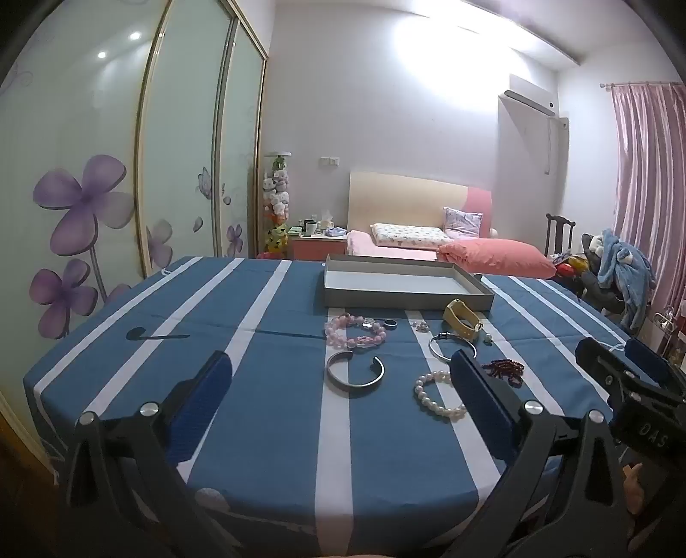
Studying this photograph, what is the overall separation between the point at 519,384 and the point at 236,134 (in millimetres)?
2146

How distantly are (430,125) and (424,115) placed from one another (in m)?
0.118

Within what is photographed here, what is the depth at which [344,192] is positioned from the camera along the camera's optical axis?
2.368 metres

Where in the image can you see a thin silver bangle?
(446,342)

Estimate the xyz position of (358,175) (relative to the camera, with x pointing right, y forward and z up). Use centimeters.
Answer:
(14.3, 227.9, 95.5)

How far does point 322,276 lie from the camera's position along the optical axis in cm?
58.1

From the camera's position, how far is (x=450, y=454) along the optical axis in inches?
7.30

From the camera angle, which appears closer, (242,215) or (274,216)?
(242,215)

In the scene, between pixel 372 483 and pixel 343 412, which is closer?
pixel 372 483

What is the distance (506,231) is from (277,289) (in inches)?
112.31

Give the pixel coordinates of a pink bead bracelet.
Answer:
(354, 331)

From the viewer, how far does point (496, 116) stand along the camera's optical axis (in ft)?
6.801

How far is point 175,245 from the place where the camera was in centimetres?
113.6

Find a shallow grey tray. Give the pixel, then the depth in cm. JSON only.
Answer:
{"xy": [402, 298], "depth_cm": 44.1}

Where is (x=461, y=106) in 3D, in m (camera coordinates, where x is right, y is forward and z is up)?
(1.211, 2.061, 1.772)

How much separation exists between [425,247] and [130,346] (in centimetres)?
203.8

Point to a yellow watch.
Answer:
[461, 319]

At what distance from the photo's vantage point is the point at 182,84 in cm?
85.3

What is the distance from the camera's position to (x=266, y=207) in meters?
2.231

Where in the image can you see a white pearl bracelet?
[437,395]

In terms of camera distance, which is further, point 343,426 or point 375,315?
point 375,315

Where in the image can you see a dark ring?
[389, 324]

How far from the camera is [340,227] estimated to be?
2.448 metres
